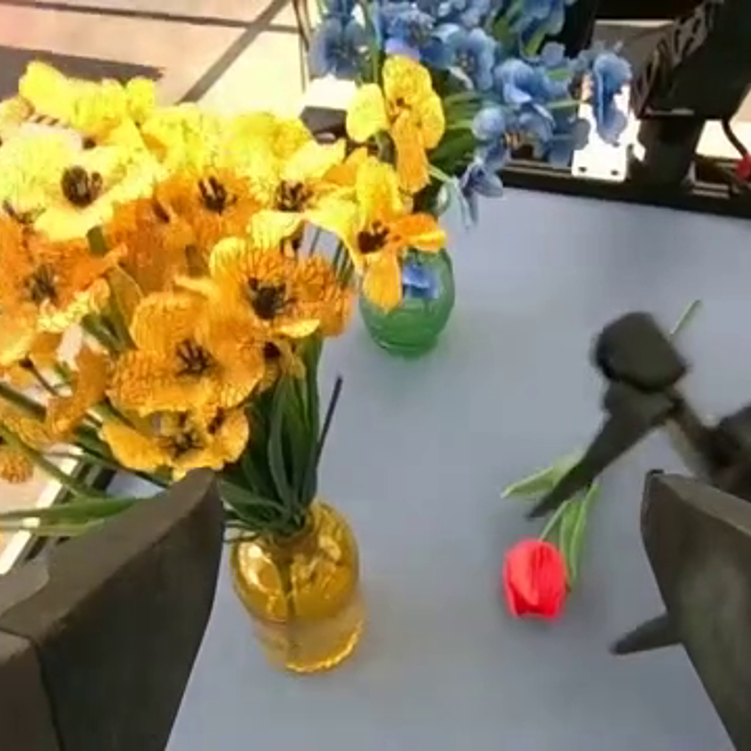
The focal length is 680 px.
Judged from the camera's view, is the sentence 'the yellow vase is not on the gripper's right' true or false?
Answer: true
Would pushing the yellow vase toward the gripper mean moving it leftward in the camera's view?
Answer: no
